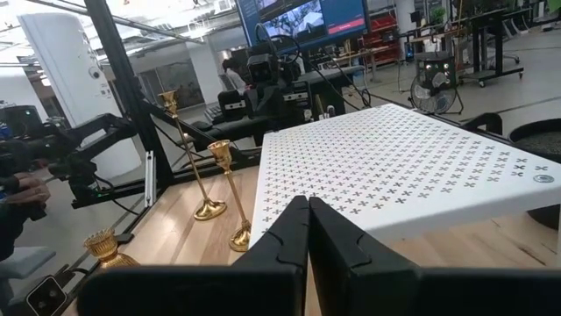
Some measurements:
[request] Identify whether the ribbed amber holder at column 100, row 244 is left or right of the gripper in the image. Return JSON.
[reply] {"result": "left"}
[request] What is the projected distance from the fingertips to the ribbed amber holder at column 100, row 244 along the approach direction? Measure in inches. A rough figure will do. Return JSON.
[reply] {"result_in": 8}
